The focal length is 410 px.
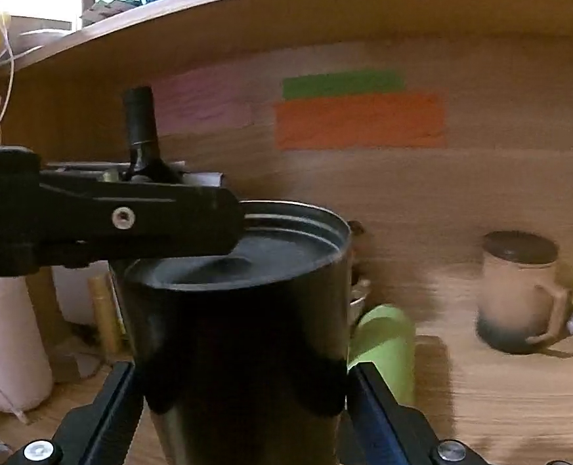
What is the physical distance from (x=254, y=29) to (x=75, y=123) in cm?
26.8

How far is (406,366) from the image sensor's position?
11.51 inches

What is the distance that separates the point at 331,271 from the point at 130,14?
0.956ft

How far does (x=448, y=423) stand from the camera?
0.951 feet

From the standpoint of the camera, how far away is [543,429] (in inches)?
10.14

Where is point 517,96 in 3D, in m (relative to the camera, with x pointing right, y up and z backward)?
(0.260, 0.157, -0.383)

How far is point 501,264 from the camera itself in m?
0.364

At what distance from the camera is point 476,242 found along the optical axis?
441 mm

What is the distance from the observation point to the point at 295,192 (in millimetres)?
501

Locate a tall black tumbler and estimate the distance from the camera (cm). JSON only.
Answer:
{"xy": [249, 413], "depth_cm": 9.2}

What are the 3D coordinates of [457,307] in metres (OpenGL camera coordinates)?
(0.215, -0.088, -0.466)

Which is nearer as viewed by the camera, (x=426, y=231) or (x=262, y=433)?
(x=262, y=433)

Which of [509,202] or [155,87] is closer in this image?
[509,202]

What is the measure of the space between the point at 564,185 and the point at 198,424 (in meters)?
0.467

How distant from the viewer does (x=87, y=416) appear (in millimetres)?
81

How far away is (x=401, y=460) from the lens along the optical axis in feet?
0.240

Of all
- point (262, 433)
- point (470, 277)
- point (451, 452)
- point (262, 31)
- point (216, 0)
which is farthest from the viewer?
point (470, 277)

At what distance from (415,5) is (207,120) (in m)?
0.310
